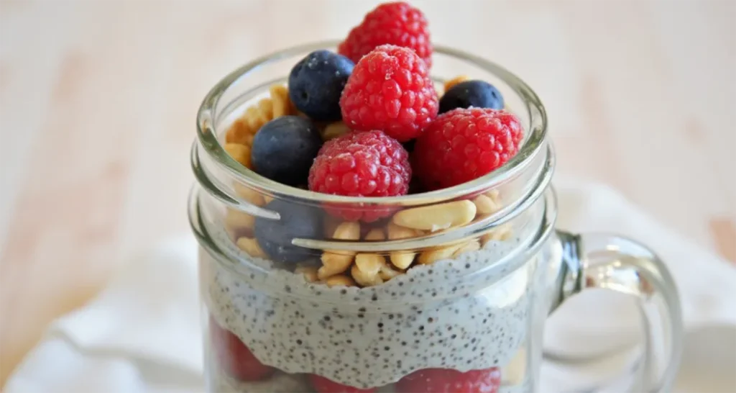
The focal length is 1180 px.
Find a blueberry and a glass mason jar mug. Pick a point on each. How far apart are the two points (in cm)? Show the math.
Blueberry: pixel (285, 150), depth ≈ 24.4 cm
Glass mason jar mug: pixel (399, 264), depth ≈ 23.3 cm
Difference in the image plane ≈ 3.3 cm
Depth difference = 24.4 − 23.3 = 1.1 cm
Total distance = √(difference in the image plane² + depth difference²) = √(3.3² + 1.1²) = 3.5 cm
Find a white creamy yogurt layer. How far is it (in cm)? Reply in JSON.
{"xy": [376, 319], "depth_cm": 24.0}
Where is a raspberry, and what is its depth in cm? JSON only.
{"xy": [465, 146], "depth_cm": 23.9}
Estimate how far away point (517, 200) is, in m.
0.245
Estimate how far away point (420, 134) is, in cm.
25.0
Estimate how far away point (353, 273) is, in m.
0.234
